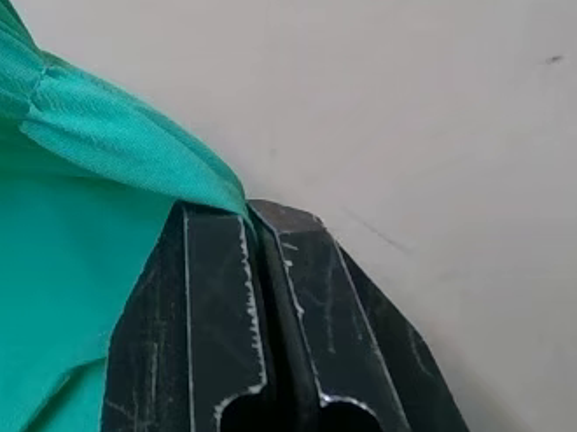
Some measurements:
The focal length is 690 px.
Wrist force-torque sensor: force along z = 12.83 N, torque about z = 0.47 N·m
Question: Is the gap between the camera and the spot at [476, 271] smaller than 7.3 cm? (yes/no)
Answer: no

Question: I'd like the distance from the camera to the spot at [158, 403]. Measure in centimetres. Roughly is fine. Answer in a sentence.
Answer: I'd say 6 cm.

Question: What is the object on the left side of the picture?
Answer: It is a piece of teal fabric with a seam and folds.

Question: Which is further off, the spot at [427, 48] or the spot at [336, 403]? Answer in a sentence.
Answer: The spot at [427, 48] is deeper.

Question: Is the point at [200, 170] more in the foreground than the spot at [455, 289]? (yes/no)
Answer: yes

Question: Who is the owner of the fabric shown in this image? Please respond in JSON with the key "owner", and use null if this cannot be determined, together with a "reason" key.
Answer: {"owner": null, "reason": "The photo does not show who owns the fabric."}

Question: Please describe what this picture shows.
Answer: The black jaws of a gripper are closed on the edge of a piece of teal fabric, with a plain pale surface behind them.

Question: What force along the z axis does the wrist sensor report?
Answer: 12.83 N

